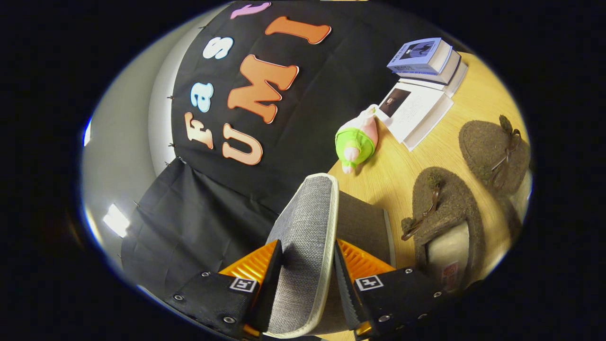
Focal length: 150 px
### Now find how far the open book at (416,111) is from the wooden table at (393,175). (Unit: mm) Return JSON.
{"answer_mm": 172}

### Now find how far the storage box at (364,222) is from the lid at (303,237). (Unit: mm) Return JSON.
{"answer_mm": 107}

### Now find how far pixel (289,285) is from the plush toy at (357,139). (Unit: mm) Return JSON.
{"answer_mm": 373}

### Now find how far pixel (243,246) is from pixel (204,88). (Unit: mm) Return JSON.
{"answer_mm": 1271}

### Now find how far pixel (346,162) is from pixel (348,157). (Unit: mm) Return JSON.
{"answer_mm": 49}

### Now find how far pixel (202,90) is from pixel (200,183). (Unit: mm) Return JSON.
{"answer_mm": 867}

